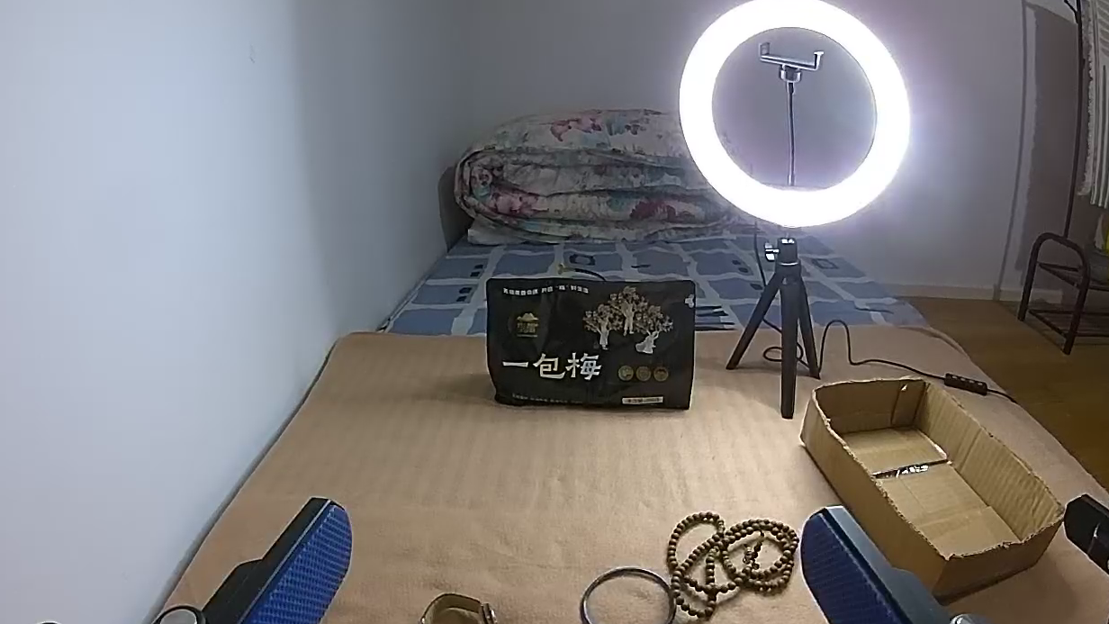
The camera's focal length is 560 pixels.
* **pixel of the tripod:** <788, 293>
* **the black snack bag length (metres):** 0.233
